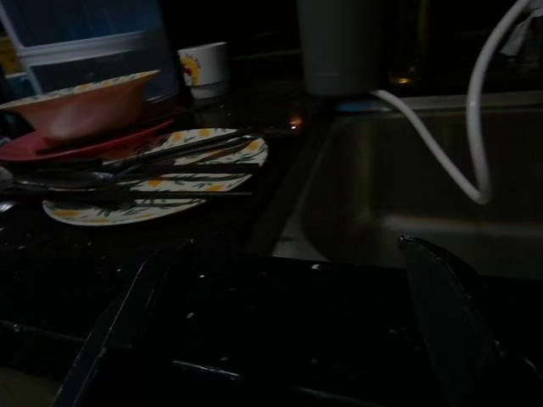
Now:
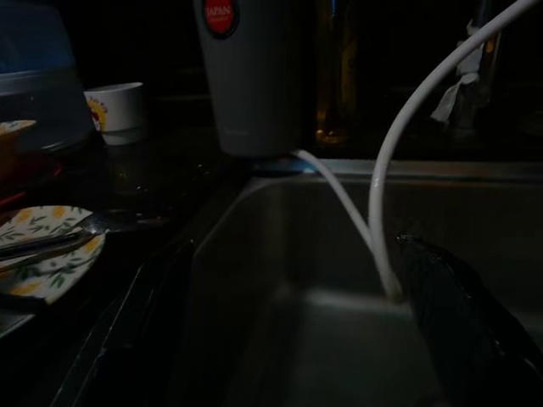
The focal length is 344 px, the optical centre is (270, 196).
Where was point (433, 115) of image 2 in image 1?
[502, 50]
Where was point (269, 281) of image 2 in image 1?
[352, 207]
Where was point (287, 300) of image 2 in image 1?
[366, 225]
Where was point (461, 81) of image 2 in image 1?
[532, 16]
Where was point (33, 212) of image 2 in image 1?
[183, 134]
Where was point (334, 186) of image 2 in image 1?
[412, 119]
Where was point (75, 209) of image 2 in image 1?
[219, 130]
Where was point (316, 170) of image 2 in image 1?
[393, 108]
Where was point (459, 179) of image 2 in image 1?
[527, 106]
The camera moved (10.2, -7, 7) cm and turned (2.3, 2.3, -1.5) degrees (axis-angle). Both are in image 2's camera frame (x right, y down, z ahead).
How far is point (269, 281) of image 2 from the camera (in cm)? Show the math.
Same point in image 1: (352, 207)
Lens distortion: small
With the camera's turn undone = (352, 207) rotated by (-2.3, -2.3, 1.5) degrees = (337, 223)
Disparity in x = 337 - 269 = 68 px
Pixels from centre = 337 - 270 = 67 px
Depth = (focal length * move right - pixels from centre * move ahead) / disparity = (344 * 10.2 - 67 * 7) / 68 = (3508.8 - 469) / 68 = 3039.8 / 68 = 44.7 cm
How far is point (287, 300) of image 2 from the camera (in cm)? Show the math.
Same point in image 1: (366, 225)
Lens distortion: small
With the camera's turn undone = (366, 225) rotated by (-2.3, -2.3, 1.5) degrees = (351, 241)
Disparity in x = 351 - 287 = 64 px
Pixels from centre = 351 - 270 = 81 px
Depth = (focal length * move right - pixels from centre * move ahead) / disparity = (344 * 10.2 - 81 * 7) / 64 = (3508.8 - 567) / 64 = 2941.8 / 64 = 46.0 cm
